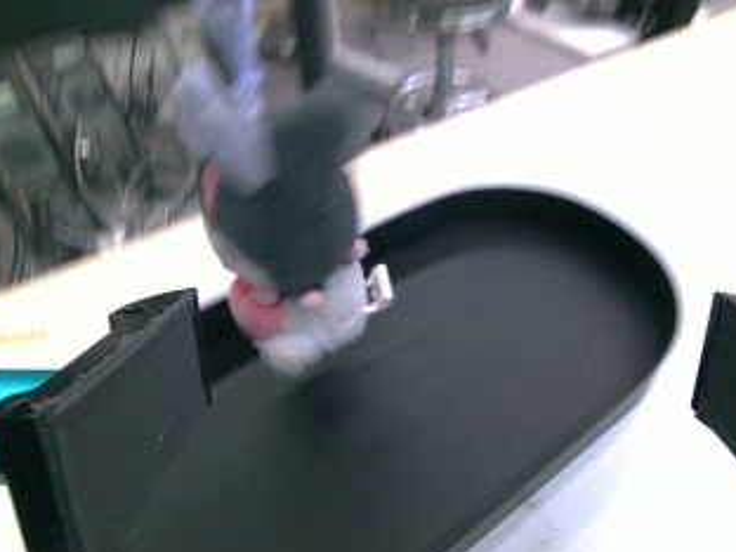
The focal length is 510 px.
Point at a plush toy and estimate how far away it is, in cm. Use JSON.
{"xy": [279, 208], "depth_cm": 16.1}
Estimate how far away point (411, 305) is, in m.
0.29
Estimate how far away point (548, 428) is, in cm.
23.4
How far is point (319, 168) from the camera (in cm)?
15.6
